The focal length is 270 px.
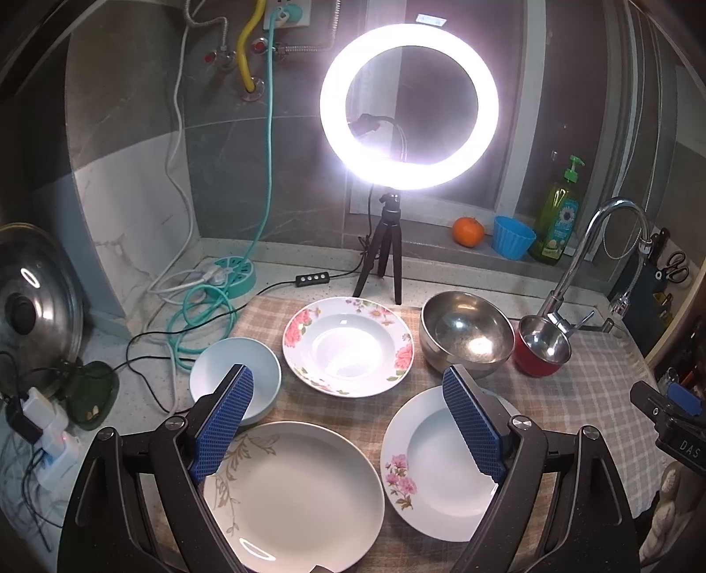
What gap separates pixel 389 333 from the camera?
394 mm

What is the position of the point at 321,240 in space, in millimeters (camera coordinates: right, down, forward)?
(-59, -113, 576)

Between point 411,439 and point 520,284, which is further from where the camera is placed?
point 520,284

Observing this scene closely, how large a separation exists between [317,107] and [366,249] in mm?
291

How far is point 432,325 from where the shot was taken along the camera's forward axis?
1.233ft

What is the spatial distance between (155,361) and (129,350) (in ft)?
0.233

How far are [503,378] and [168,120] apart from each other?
75.9 centimetres

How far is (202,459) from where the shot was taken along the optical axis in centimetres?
6.0

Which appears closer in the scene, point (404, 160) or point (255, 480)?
point (255, 480)

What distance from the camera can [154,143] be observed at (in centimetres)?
35.4

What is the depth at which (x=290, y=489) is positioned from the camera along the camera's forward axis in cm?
23.0

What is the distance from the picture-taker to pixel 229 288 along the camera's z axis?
1.597 ft

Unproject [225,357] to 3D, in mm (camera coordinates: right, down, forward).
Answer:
(-152, 79, 304)

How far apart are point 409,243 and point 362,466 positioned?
443 mm

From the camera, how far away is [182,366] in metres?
0.358

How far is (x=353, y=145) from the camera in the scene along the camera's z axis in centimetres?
33.4

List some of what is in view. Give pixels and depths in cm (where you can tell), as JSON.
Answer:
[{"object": "large plain plate", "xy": [300, 489], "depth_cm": 23.1}, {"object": "big steel bowl", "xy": [466, 333], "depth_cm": 38.7}, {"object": "pink-flowered plate", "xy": [424, 476], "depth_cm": 24.5}, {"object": "small pale bowl", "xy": [264, 382], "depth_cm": 29.8}, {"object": "tap", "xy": [576, 263], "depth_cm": 36.4}, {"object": "red bowl", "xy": [541, 348]}]
